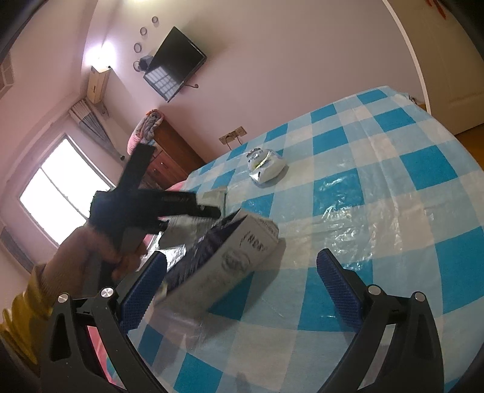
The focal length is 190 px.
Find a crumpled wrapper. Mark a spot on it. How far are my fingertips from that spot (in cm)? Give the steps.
Where the fingertips would meet: at (245, 251), depth ≈ 12.9 cm
Crumpled wrapper: at (265, 164), depth ≈ 27.3 cm
Ahead = object depth − fingertip depth = 27.3 − 12.9 = 14.4 cm
Right of the fingertips ≈ 3.1 cm
Down from the fingertips ≈ -8.9 cm
Total distance = √(ahead² + right² + down²) = √(14.4² + 3.1² + (-8.9)²) = 17.2 cm
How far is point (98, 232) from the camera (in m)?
0.153
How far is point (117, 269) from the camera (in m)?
0.158
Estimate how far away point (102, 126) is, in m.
2.110
